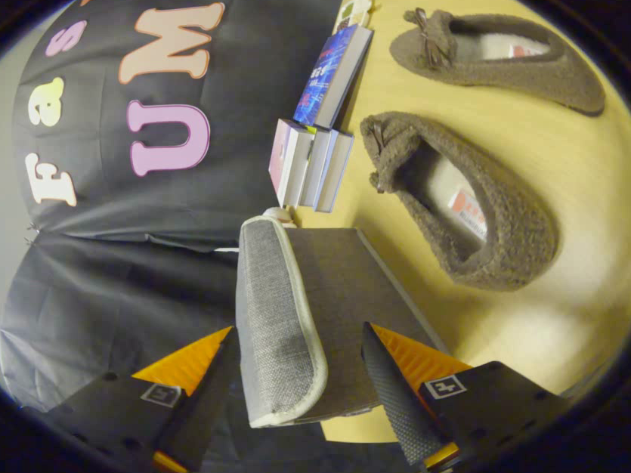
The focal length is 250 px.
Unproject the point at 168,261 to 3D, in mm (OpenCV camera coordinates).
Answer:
(-568, 112, 842)

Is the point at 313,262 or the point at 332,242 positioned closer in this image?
the point at 313,262

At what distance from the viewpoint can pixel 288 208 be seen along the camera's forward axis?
76.0 cm

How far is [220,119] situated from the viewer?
0.689 m

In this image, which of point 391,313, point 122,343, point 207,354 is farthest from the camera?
point 122,343

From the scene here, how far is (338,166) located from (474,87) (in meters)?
0.285

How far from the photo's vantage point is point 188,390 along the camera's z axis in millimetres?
71

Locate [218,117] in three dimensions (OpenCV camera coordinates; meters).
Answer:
(-0.312, -0.450, 0.682)

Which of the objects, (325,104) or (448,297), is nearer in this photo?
(448,297)

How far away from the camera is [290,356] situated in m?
0.135

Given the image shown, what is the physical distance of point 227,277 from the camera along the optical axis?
0.875m

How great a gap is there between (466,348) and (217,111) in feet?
2.917

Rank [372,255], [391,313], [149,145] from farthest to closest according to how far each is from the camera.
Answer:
[149,145], [372,255], [391,313]

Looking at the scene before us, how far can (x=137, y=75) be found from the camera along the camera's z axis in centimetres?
46.4

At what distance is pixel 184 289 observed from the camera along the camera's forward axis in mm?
761

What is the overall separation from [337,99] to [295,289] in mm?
375

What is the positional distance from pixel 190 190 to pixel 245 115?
1.247 ft

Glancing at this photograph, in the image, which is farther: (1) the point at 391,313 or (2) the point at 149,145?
(2) the point at 149,145

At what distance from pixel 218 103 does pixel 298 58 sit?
31.2 centimetres

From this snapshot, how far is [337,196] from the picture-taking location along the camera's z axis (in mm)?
451

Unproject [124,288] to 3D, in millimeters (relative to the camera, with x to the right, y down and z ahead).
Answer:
(-669, 213, 665)

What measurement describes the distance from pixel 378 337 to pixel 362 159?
318 mm

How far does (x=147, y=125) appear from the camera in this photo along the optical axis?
615 mm
